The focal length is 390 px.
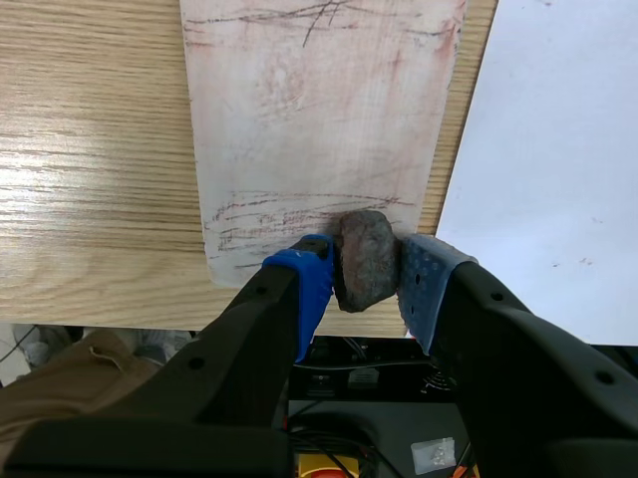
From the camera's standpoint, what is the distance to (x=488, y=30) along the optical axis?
0.339 ft

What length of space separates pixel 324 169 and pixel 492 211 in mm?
62

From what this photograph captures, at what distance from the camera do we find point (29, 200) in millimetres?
121

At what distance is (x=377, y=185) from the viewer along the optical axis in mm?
118

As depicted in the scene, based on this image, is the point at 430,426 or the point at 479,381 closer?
the point at 479,381

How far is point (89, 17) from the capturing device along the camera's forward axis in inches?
3.78

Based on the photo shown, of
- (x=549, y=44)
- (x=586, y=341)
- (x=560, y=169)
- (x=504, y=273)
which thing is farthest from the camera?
(x=586, y=341)

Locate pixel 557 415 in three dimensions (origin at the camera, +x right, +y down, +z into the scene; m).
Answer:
(0.045, 0.033, 0.075)

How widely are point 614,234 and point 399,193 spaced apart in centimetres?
8.6

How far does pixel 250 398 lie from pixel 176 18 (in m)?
0.095

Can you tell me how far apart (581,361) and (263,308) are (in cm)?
6.8

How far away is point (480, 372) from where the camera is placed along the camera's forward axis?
0.329 ft

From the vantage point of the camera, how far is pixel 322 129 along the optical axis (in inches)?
4.25

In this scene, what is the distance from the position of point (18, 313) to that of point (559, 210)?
0.198 m

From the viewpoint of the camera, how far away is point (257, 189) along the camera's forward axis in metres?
0.116

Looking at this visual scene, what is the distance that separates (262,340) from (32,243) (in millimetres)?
93

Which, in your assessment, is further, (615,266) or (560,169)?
(615,266)

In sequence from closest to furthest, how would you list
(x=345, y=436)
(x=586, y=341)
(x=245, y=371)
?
(x=245, y=371)
(x=586, y=341)
(x=345, y=436)

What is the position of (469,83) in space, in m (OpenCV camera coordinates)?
(0.041, -0.046, 0.110)

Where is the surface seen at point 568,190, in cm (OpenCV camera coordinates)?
(8.3, -1.9, 13.1)

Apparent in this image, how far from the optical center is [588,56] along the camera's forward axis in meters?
0.108

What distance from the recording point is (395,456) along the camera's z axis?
477mm

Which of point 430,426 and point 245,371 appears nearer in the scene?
point 245,371
